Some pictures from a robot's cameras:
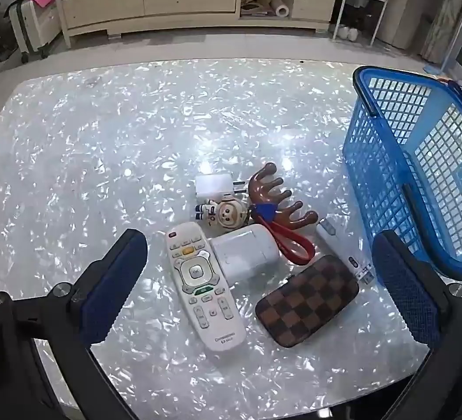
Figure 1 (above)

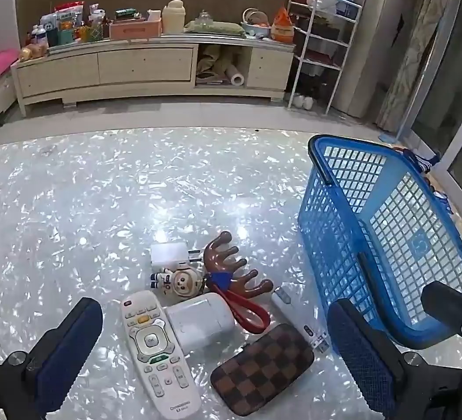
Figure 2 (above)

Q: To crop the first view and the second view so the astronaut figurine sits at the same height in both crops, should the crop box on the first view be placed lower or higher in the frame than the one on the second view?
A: higher
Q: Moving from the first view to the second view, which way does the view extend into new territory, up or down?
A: up
